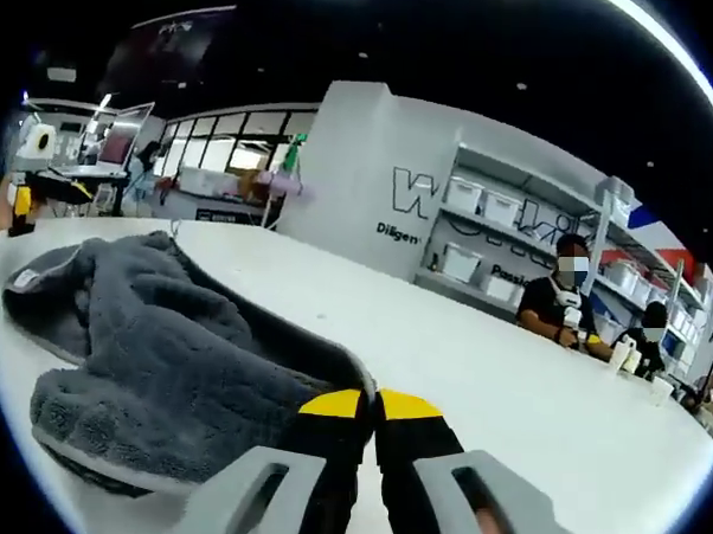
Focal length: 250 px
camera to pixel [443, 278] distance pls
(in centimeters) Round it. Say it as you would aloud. One hundred ninety-two centimetres.
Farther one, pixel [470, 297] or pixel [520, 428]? Pixel [470, 297].
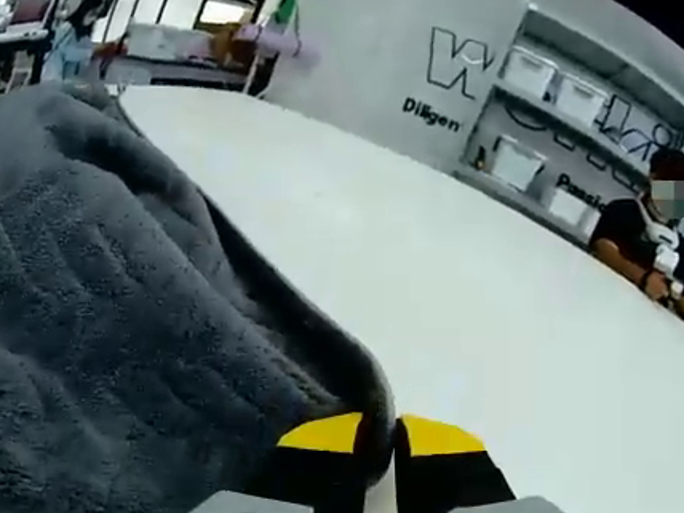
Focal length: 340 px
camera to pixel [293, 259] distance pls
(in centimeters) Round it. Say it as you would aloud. Twenty-two centimetres.
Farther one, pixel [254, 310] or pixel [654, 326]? Pixel [654, 326].
